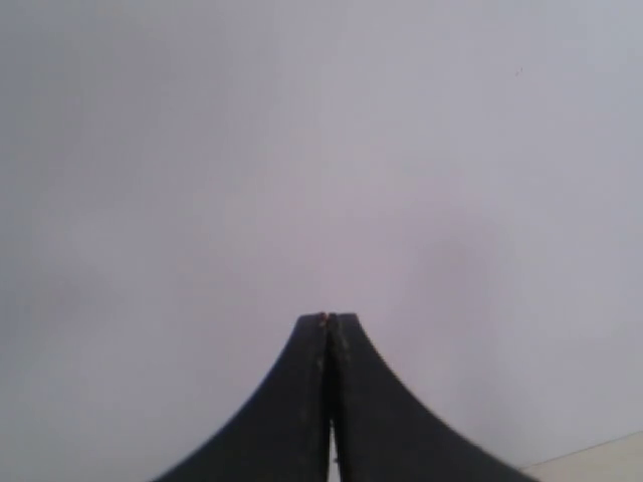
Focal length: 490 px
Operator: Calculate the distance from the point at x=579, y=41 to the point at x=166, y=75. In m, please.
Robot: About 0.49m apart.
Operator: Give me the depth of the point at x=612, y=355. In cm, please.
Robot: 70cm.
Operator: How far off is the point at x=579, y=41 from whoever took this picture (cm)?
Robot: It's about 60cm away.
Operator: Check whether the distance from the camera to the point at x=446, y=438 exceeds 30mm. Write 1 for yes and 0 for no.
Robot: 1
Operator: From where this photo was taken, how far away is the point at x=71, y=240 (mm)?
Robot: Estimated at 521mm.
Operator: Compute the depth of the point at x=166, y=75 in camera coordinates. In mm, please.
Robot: The camera is 516mm from the point at x=166, y=75.
